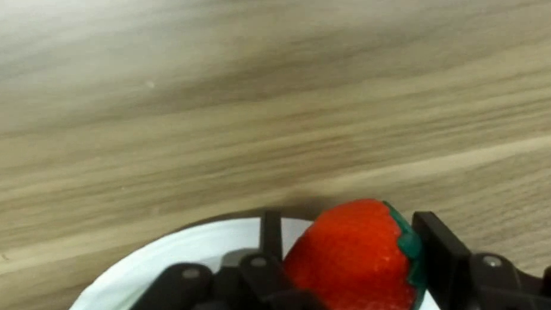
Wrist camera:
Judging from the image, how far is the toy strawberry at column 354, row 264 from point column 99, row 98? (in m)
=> Roughly 0.124 metres.
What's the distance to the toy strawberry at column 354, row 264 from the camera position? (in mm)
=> Roughly 142 millimetres.
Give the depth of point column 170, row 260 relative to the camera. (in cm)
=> Roughly 18.9 centimetres.
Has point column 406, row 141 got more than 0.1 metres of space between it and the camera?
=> Yep.
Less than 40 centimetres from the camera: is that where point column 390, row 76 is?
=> Yep.
